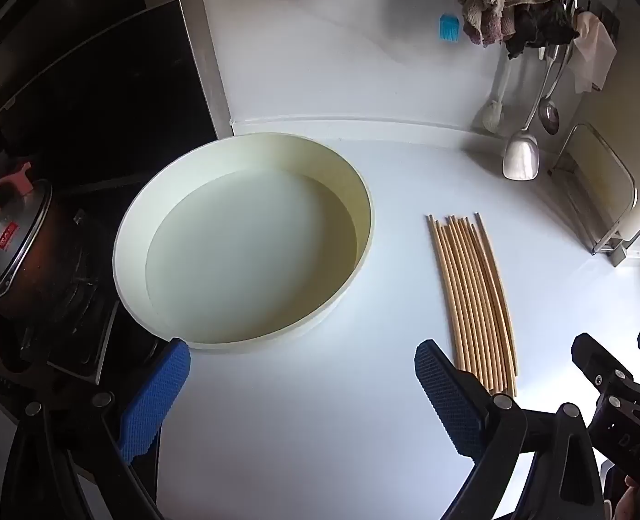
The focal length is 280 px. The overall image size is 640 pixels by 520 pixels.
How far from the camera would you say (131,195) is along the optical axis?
420 millimetres

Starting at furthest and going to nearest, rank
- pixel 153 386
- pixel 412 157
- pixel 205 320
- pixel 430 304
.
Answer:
1. pixel 412 157
2. pixel 430 304
3. pixel 205 320
4. pixel 153 386

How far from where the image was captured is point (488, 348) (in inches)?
10.50

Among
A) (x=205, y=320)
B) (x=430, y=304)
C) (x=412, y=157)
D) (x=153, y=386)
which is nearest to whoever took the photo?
(x=153, y=386)

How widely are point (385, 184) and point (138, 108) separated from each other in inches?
16.02

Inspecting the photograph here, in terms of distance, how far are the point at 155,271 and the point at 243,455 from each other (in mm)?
232

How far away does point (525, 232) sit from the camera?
0.36 m

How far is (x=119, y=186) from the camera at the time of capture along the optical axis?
1.434 feet

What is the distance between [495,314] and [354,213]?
214 millimetres

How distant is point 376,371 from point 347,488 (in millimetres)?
124

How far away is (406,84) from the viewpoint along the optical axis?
389 mm

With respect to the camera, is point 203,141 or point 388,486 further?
point 203,141

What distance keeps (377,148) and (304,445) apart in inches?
17.84

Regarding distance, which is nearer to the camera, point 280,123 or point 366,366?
point 366,366

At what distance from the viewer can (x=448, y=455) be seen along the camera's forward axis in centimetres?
21.0

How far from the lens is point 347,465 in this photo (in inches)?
8.36

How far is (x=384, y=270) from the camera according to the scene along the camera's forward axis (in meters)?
0.33

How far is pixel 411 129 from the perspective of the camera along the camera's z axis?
45.3cm

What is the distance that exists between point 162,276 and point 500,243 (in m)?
0.46

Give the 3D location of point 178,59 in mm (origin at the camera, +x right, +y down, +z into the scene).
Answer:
(-185, -272, 272)

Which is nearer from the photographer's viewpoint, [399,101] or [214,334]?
[214,334]

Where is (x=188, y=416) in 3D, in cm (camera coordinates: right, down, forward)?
(-13.2, 16.1, 23.4)

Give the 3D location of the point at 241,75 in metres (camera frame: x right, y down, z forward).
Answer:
(-0.124, -0.304, 0.378)
